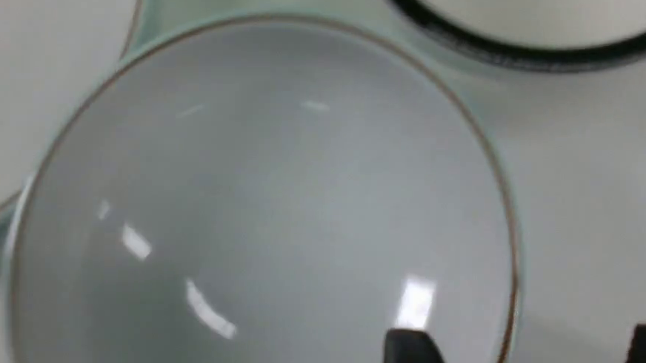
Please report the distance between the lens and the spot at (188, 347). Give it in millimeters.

205 millimeters.

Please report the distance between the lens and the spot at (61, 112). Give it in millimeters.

207 millimeters.

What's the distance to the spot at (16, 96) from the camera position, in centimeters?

21.1 centimeters.

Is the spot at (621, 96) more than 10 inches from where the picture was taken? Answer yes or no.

No.

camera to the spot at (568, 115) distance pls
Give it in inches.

8.5 inches.

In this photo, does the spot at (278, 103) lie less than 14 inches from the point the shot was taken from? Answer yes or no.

Yes.

